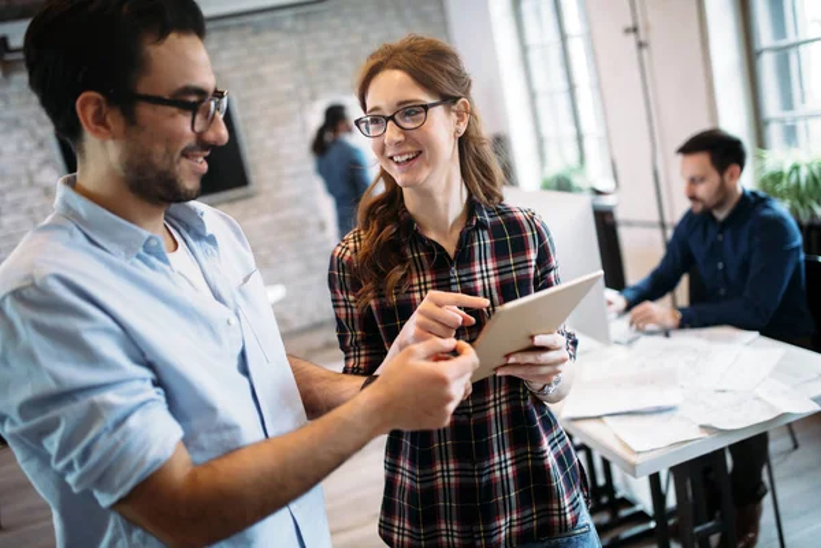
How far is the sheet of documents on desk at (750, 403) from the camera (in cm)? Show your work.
Edge pixels: (678, 409), (820, 380)
Physical size: about 35.8 cm
Size in pixels = sqrt((820 - 678)^2 + (409 - 380)^2) = 145 px
Focal length: about 710 px
Depth = focal length * physical size / size in pixels = 710 * 35.8 / 145 = 175.3 cm
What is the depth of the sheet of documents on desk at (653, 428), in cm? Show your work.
Edge pixels: (615, 434), (700, 427)
Physical size: about 20.6 cm
Size in pixels = sqrt((700 - 615)^2 + (434 - 427)^2) = 85 px
Depth = focal length * physical size / size in pixels = 710 * 20.6 / 85 = 172.1 cm
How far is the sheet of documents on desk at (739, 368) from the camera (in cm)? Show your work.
Edge pixels: (695, 384), (784, 352)
Physical size: about 25.6 cm
Size in pixels = sqrt((784 - 695)^2 + (384 - 352)^2) = 95 px
Depth = focal length * physical size / size in pixels = 710 * 25.6 / 95 = 191.3 cm
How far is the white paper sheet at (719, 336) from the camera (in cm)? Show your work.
Edge pixels: (670, 333), (760, 336)
Physical size: about 29.0 cm
Size in pixels = sqrt((760 - 670)^2 + (336 - 333)^2) = 90 px
Depth = focal length * physical size / size in pixels = 710 * 29.0 / 90 = 228.8 cm
